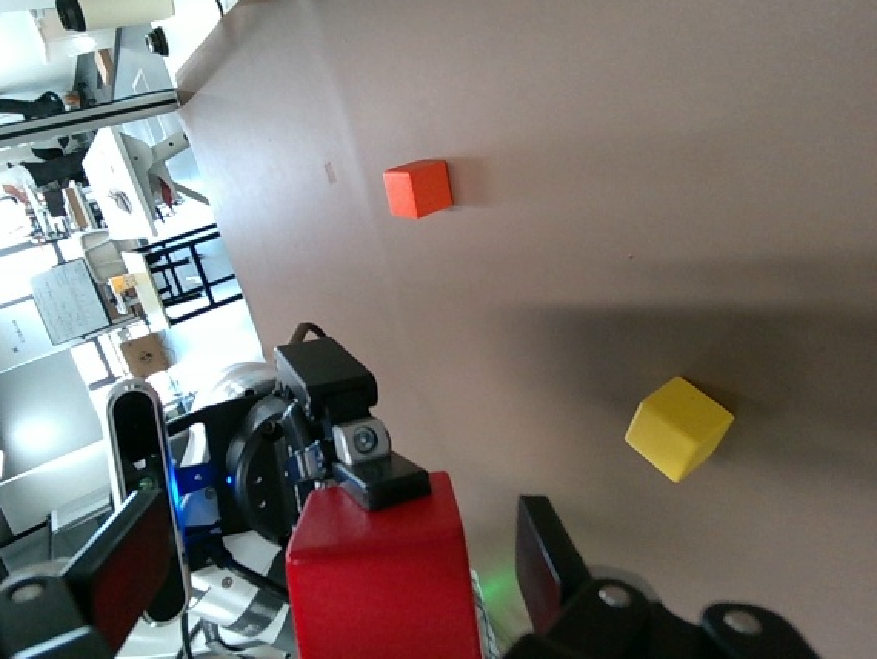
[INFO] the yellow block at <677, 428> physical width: 62 millimetres.
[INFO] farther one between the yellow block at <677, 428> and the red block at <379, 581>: The yellow block.
